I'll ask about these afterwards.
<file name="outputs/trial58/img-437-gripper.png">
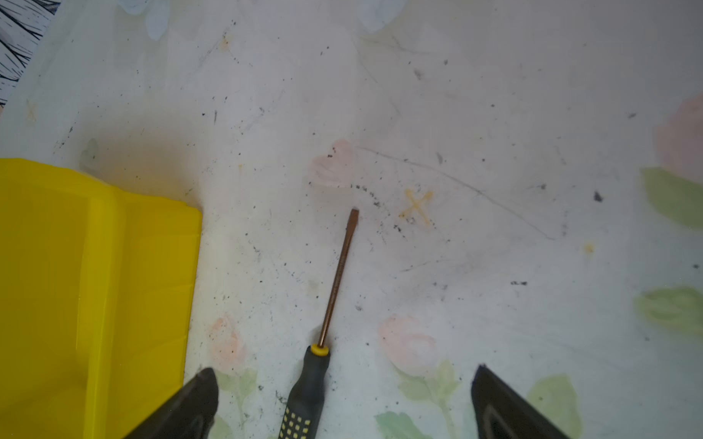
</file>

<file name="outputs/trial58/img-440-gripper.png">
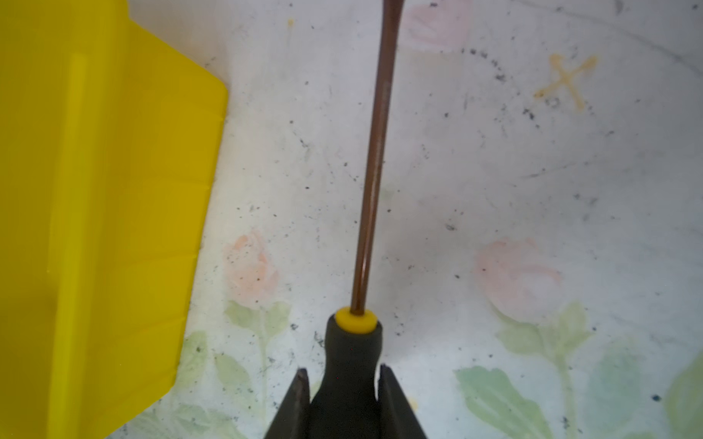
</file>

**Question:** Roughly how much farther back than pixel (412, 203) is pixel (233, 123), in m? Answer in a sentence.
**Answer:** Pixel (233, 123) sits 0.03 metres further back.

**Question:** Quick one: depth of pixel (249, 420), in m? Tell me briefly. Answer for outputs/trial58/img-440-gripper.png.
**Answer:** 0.18 metres.

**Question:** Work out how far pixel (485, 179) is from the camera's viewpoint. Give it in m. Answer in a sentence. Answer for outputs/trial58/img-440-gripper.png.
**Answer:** I'd say 0.13 metres.

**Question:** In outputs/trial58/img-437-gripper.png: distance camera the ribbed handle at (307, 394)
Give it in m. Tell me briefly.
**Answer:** About 0.18 metres from the camera.

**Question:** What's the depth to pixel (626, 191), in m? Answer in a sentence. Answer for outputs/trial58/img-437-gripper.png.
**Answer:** I'd estimate 0.14 metres.

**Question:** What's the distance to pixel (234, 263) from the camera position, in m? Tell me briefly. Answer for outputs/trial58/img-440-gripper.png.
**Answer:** 0.17 metres.

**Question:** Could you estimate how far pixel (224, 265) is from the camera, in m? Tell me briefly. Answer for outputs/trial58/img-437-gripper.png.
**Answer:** Somewhere near 0.22 metres.

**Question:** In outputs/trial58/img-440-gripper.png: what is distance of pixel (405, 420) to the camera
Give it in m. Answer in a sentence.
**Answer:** That's 0.06 metres.

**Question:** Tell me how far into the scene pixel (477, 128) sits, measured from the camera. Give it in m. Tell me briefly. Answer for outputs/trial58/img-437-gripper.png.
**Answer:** About 0.16 metres.

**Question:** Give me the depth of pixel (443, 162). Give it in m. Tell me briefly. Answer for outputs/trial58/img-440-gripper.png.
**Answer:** Close to 0.14 metres.

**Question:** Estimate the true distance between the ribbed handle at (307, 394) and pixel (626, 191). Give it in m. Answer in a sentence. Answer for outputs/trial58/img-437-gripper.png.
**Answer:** My estimate is 0.22 metres.

